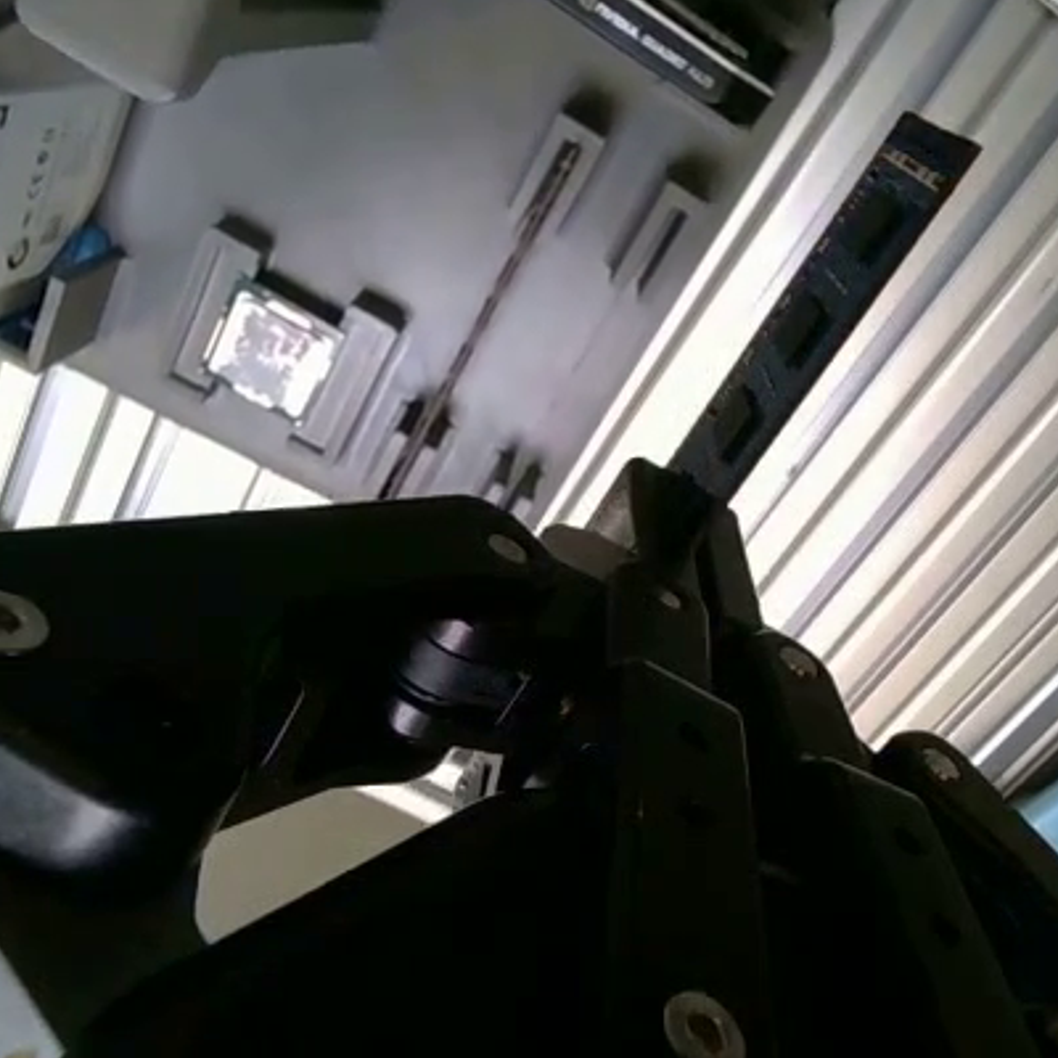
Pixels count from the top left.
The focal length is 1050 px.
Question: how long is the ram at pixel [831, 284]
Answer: 5.7 centimetres

